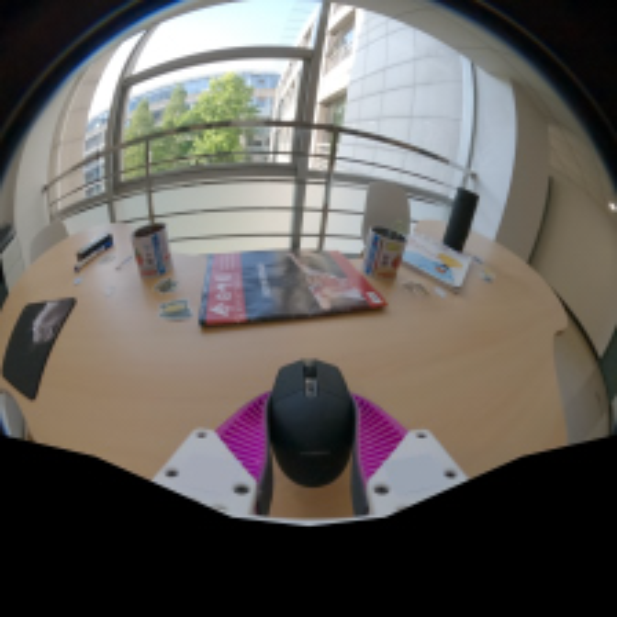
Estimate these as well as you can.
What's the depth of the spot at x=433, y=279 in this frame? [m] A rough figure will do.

0.47 metres

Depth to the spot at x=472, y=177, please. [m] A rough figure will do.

1.59 metres

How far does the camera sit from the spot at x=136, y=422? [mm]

176 millimetres

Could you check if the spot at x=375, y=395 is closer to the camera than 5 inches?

no

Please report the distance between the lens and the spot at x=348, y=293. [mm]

384 millimetres

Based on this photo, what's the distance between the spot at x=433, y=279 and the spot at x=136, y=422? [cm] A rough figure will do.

57 centimetres

